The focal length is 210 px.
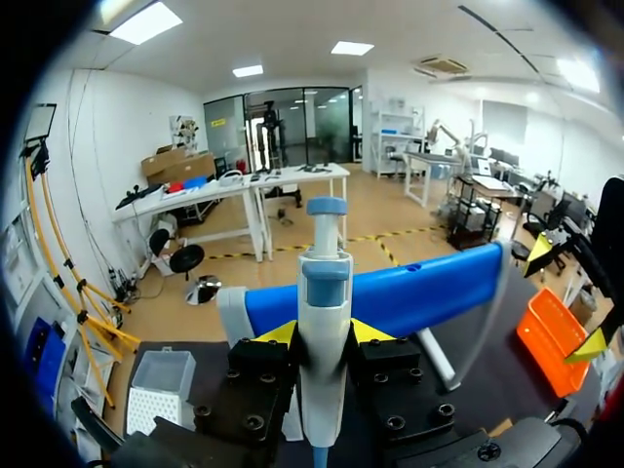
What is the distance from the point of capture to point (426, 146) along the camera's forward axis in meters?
4.090

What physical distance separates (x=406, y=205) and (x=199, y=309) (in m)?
2.929

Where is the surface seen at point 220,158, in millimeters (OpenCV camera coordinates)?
(-2059, -1739, 3596)

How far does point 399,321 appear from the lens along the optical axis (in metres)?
0.161

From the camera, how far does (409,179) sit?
10.176 feet

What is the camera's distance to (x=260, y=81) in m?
3.920

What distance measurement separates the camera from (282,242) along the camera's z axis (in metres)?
2.167

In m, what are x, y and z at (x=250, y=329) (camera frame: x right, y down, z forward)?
(-0.051, 0.061, 0.132)

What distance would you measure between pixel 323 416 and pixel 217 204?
3813mm

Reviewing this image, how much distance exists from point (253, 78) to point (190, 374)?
567.7cm

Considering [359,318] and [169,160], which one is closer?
[359,318]

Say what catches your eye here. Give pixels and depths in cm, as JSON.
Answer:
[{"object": "pipette", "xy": [325, 284], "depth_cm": 9.6}, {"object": "stand", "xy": [429, 291], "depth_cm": 15.8}]

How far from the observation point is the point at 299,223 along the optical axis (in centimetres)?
250.0

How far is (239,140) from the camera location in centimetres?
471.2

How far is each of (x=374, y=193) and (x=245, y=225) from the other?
2131 millimetres

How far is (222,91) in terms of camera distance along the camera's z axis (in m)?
3.833

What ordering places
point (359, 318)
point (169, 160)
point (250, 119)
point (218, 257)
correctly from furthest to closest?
point (250, 119) → point (169, 160) → point (218, 257) → point (359, 318)

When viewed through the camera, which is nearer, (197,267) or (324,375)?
(324,375)
